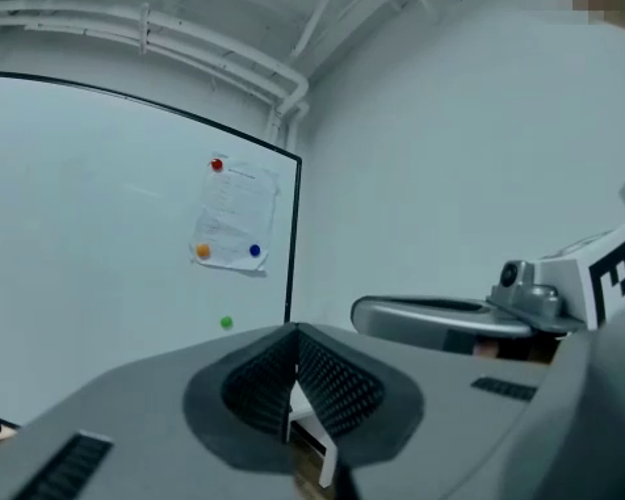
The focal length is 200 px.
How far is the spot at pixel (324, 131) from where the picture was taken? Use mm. about 1566 mm
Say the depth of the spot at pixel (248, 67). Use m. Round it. about 1.17 m
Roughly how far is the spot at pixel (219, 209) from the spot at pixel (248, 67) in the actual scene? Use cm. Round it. about 158 cm
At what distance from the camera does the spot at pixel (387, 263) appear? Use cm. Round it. about 105 cm
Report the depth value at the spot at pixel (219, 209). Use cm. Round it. about 46 cm
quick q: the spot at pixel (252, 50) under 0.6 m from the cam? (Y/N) N
